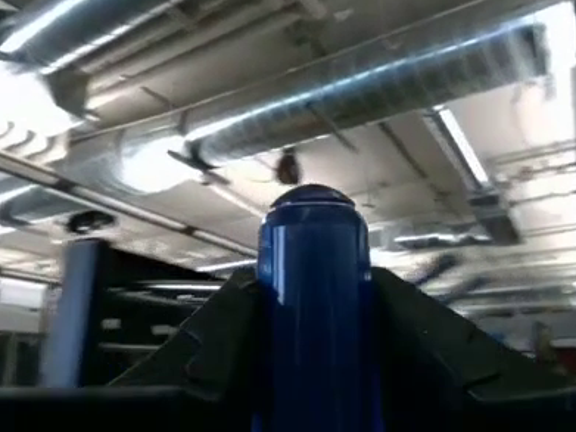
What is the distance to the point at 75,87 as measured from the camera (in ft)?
9.249

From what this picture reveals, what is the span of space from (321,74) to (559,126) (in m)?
2.001

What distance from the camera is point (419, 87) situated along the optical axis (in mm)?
2634

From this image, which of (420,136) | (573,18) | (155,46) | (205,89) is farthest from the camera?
(420,136)

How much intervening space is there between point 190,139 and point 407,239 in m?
3.194

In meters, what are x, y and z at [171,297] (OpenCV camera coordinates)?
(-0.047, 0.033, 0.192)

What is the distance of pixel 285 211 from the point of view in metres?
0.095

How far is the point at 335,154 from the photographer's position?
14.090 ft

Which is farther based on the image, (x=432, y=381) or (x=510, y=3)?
(x=510, y=3)

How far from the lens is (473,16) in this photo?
2.368 metres

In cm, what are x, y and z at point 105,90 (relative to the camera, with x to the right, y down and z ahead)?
(-125.0, -85.7, 321.1)

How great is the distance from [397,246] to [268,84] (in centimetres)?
333.6

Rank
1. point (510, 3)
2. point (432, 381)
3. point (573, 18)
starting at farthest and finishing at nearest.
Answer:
1. point (510, 3)
2. point (573, 18)
3. point (432, 381)

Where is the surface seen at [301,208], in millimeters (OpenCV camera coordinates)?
(3, -1, 94)

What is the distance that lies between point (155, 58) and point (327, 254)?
3139 millimetres

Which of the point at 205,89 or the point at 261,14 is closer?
the point at 261,14

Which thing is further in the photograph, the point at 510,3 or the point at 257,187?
the point at 257,187

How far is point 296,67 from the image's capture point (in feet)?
9.893

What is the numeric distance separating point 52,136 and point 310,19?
6.141 ft

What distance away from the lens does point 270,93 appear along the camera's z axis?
3026 mm

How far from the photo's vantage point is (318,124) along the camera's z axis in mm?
3023

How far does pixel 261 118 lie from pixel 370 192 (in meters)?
2.230

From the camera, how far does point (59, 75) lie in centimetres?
268.3
